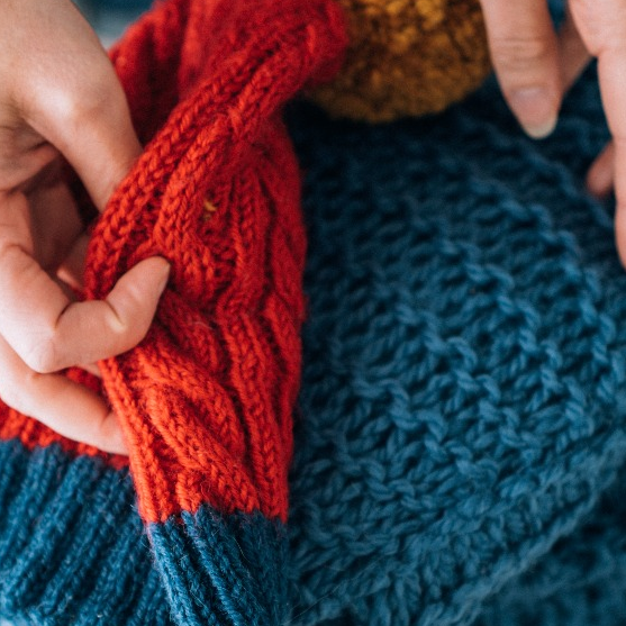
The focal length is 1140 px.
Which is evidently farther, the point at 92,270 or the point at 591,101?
the point at 591,101

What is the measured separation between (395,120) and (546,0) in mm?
100

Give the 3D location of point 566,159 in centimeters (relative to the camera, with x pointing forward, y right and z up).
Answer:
(63, 14, 8)

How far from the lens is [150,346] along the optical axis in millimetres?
484

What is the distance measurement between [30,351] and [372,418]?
17 cm

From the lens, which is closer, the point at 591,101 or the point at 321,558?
the point at 321,558

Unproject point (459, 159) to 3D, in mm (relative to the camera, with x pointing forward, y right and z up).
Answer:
(607, 77, 81)

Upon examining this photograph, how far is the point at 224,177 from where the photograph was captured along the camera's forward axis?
0.52 metres

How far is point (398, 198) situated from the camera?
23.4 inches

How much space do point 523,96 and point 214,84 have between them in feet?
0.57

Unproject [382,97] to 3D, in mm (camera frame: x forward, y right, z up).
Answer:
(603, 36, 113)

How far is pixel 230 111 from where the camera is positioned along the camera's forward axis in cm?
51

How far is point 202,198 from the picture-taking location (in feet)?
1.65

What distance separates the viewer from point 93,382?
508mm

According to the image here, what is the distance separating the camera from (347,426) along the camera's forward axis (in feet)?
1.76

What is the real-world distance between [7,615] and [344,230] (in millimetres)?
249

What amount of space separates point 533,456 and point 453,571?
0.22 feet

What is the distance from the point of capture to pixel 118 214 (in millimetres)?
492

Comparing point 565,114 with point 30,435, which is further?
point 565,114

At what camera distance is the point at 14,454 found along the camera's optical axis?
0.51 m

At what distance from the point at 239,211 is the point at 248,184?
2 cm
